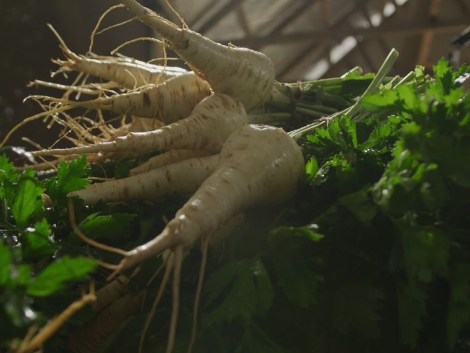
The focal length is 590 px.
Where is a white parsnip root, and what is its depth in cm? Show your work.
Position in the image: (177, 132)
Endpoints: (34, 154), (245, 114)
Size in pixels = √((245 − 34)² + (154 − 114)²) = 215 px
Real size ≈ 19.9 cm
Distance = focal length × real size / size in pixels = 590 × 19.9 / 215 = 54.6 cm
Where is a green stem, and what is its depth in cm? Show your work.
Position in the image: (358, 103)
Endpoints: (292, 137), (397, 58)
Size in pixels = √((397 − 292)² + (137 − 58)²) = 131 px
Real size ≈ 13.1 cm
Distance = focal length × real size / size in pixels = 590 × 13.1 / 131 = 59.0 cm
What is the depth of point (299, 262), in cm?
40.2
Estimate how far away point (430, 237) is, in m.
0.37
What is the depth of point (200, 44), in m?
0.54
